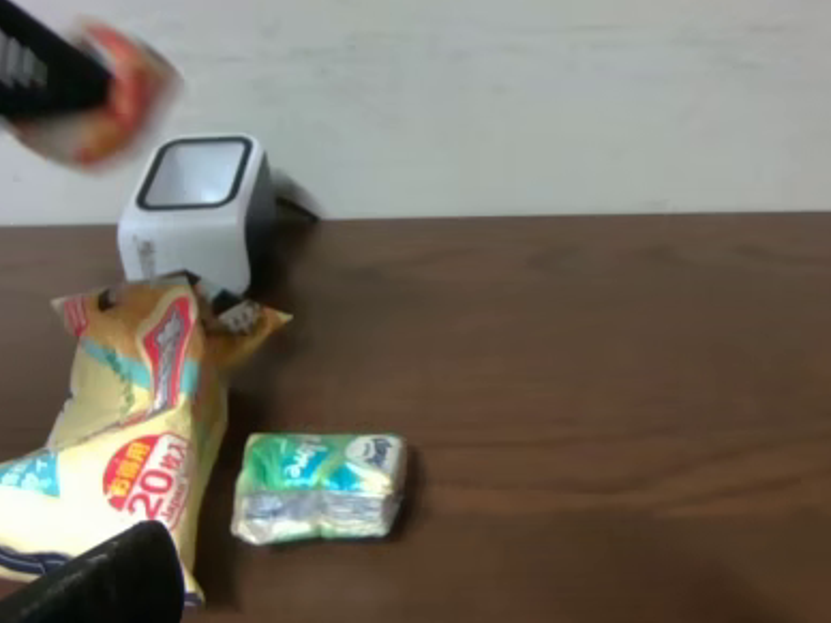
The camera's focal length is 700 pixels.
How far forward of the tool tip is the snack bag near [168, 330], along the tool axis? 24 centimetres.
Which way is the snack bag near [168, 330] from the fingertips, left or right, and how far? 18 centimetres left, roughly.
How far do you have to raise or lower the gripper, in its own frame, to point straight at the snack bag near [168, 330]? Shift 7 centimetres down.
